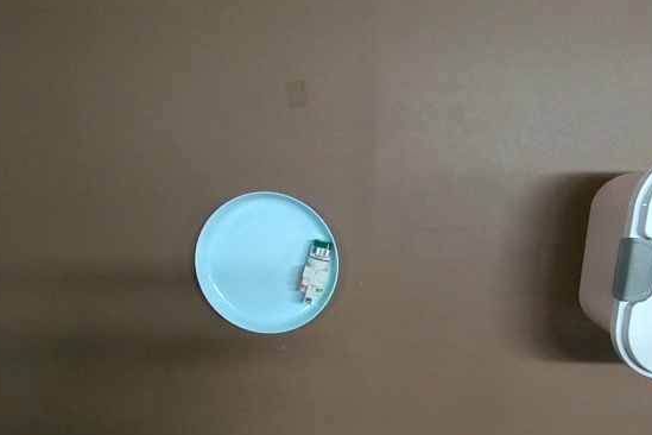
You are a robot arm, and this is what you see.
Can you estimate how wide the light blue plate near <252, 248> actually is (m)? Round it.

My estimate is 0.18 m.

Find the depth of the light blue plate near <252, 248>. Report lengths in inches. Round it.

The light blue plate near <252, 248> sits about 24 in away.

